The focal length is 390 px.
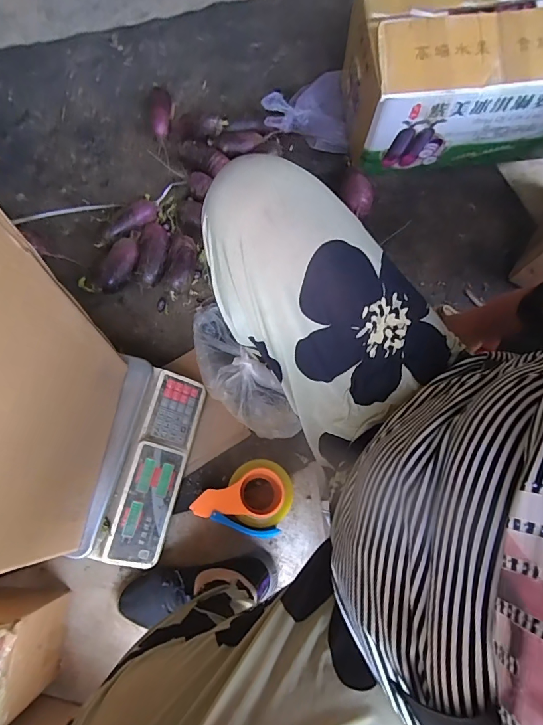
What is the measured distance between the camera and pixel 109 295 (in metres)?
0.801

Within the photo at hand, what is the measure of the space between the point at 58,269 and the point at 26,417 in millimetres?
544

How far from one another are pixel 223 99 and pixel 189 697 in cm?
116.6

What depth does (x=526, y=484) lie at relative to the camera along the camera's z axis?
0.672 feet

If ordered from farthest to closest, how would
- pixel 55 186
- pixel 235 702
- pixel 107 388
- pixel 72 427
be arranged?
pixel 55 186 → pixel 107 388 → pixel 72 427 → pixel 235 702

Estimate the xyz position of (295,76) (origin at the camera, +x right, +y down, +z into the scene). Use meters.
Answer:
(0.059, -0.736, 1.049)

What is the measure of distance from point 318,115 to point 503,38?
361 millimetres

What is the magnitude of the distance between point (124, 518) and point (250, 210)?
1.700 ft

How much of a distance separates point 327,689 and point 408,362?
0.284 meters

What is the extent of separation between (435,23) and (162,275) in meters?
0.670

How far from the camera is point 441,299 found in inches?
33.99

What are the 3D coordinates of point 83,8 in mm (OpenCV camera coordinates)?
(-499, -930, 1046)

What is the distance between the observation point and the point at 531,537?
0.194 metres

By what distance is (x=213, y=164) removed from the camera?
88.0 cm

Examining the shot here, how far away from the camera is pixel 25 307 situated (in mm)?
368

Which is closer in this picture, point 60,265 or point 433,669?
point 433,669

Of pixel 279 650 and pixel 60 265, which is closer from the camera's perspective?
pixel 279 650

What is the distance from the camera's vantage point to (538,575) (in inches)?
7.25

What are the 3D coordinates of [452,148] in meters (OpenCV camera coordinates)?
(0.380, -0.451, 0.871)

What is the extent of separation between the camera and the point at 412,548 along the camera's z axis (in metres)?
0.270

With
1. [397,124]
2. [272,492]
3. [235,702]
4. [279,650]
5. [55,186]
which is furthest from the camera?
[55,186]

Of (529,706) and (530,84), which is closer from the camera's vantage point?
(529,706)

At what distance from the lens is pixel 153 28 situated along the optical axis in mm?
1049
